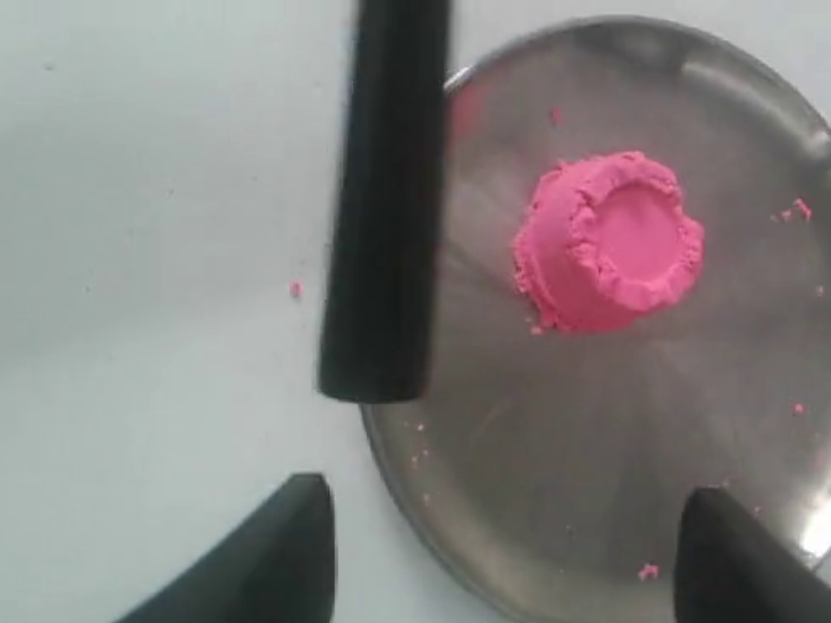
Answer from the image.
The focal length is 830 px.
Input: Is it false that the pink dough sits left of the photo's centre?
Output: yes
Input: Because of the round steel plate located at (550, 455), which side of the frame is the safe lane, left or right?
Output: left
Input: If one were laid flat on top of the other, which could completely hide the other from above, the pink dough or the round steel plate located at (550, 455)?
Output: the round steel plate
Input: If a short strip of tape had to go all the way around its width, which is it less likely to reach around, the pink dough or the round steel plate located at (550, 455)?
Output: the round steel plate
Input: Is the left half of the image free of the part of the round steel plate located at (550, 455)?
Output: yes
